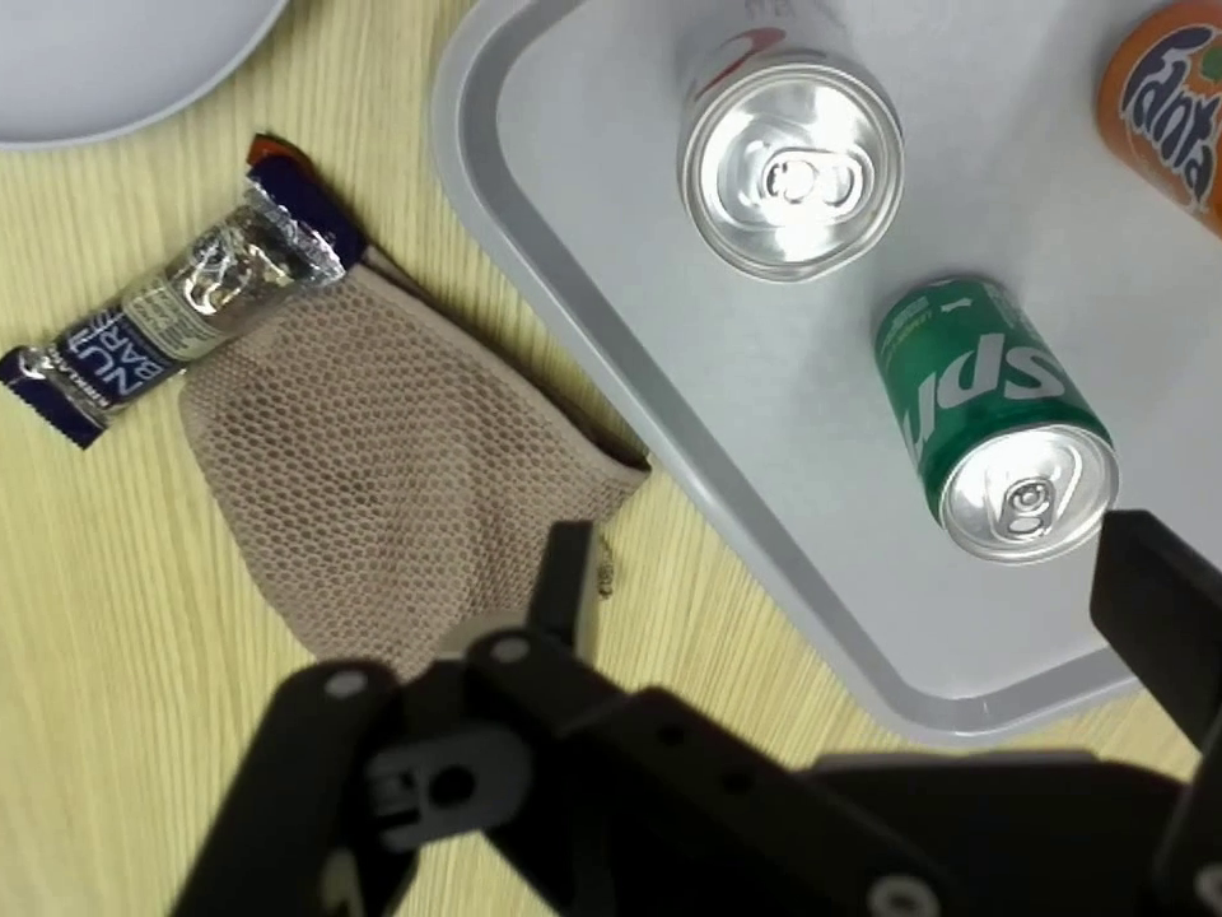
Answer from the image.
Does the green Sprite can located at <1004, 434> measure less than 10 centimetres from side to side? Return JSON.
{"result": true}
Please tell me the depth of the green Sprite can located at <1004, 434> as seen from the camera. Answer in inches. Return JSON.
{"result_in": 10.5}
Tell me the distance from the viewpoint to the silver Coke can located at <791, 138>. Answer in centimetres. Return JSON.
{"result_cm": 22.0}
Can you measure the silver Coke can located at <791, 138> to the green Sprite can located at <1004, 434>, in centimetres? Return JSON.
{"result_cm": 10.8}
